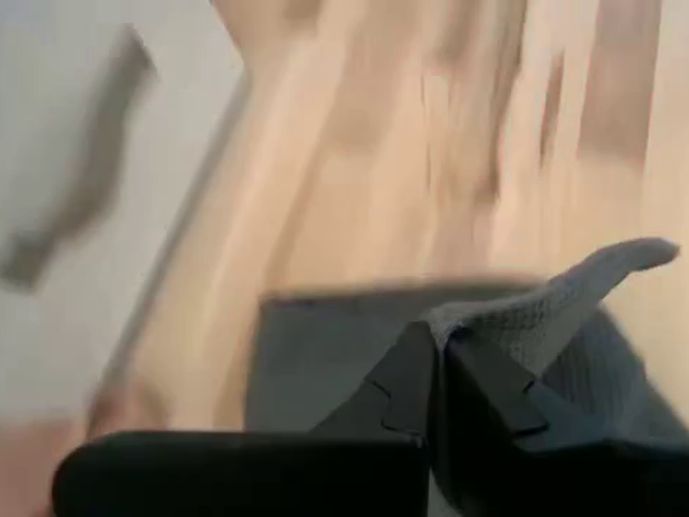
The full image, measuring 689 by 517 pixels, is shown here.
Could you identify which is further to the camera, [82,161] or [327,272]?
[327,272]

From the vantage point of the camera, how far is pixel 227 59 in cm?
35.5

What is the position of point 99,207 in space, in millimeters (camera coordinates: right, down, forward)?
(-139, -29, 274)

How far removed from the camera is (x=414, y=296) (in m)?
0.309

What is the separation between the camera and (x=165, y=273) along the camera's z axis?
0.351m

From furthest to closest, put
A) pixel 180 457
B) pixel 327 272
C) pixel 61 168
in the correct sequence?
1. pixel 327 272
2. pixel 61 168
3. pixel 180 457

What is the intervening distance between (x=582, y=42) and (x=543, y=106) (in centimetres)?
6.8

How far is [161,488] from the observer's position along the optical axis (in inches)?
1.47

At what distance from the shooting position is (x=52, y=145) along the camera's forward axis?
235 mm

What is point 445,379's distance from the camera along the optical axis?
3.45 inches

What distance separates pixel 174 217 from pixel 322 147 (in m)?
0.121

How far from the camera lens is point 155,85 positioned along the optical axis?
0.956 ft

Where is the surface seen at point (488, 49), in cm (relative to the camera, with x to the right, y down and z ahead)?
(11.6, -16.7, 36.5)

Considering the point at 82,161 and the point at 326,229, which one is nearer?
the point at 82,161

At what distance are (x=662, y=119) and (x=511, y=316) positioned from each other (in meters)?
0.304

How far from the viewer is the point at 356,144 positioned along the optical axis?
0.360 m

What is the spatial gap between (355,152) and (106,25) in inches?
6.91

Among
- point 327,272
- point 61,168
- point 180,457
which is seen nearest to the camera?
point 180,457

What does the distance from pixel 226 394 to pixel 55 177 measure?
16.6cm

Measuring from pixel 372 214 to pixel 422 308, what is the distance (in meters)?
0.078

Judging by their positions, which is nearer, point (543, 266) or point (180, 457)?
point (180, 457)

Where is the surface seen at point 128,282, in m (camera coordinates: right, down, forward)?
(-0.141, 0.016, 0.314)

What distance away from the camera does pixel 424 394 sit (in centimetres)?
6.9
